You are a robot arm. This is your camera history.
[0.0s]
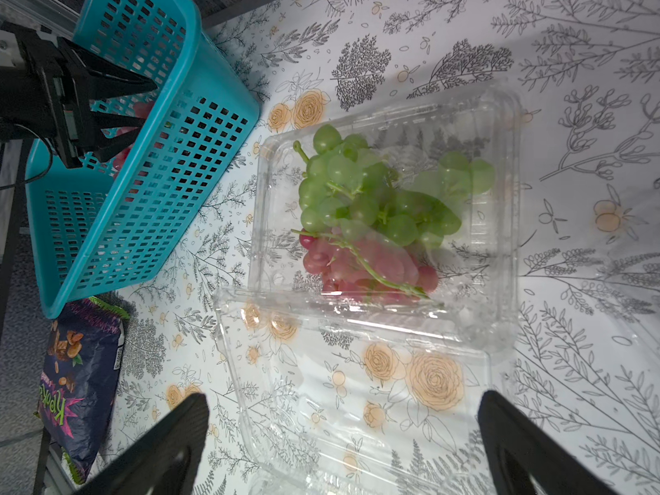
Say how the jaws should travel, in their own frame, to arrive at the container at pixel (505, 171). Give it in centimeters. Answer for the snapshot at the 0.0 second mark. right by 11.0 centimeters, up by 4.8 centimeters, forward by 12.8 centimeters
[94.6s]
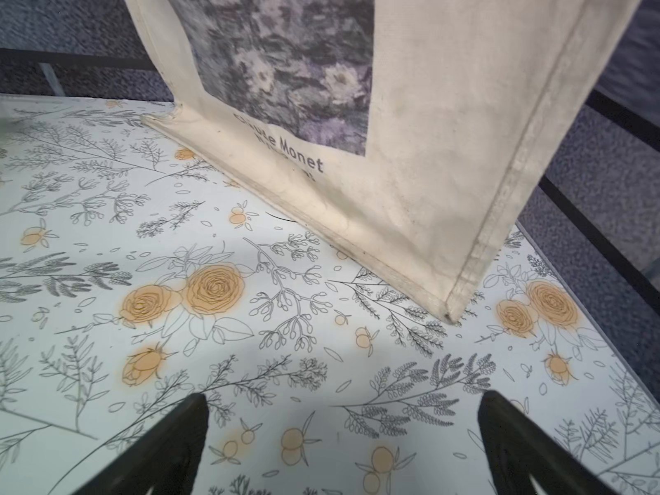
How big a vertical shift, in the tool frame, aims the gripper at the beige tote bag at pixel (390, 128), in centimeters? up by 7.3 centimeters
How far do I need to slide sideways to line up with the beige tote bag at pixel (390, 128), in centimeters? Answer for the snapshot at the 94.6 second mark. right by 3.1 centimeters
